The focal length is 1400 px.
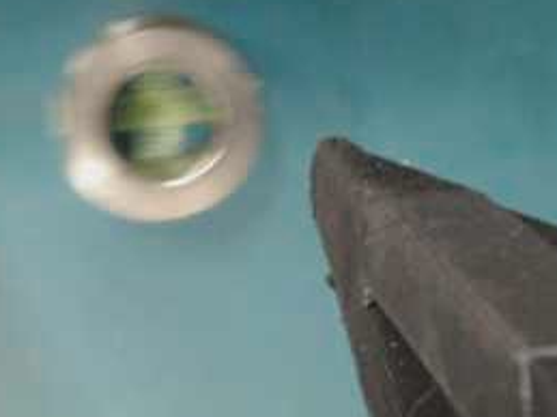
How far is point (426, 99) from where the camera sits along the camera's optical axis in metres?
0.186

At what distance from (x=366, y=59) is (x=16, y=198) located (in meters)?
0.049

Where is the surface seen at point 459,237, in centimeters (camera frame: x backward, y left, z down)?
(-11.3, -1.4, 0.2)

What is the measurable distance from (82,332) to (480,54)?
65 millimetres

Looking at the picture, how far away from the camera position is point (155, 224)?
0.186 m

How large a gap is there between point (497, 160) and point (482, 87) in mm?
10

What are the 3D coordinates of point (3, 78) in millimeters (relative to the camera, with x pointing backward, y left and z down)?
(-177, 35, -17)

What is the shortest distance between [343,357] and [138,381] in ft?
0.093

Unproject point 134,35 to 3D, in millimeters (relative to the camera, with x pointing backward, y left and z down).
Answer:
(-176, 18, -22)

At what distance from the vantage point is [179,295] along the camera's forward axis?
0.190 metres

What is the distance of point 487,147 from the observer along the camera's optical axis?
0.189m

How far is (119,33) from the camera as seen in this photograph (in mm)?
177

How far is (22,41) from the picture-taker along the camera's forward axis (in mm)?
176

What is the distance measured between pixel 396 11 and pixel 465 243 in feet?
0.246

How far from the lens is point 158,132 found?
182mm

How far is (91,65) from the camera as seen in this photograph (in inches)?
6.95

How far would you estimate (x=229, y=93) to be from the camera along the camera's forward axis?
181 mm

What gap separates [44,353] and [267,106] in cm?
4.6
